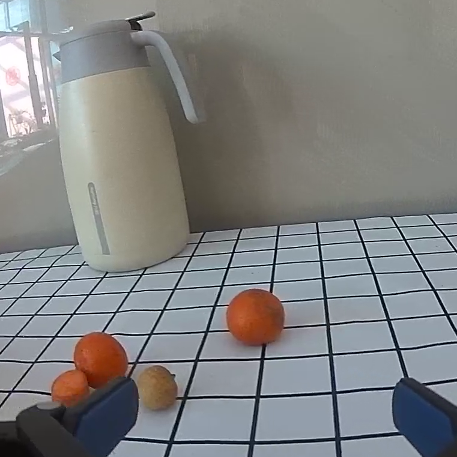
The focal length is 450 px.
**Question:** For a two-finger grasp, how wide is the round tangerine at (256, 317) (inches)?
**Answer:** 1.6 in.

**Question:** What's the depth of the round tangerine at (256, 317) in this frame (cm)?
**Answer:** 30.7 cm.

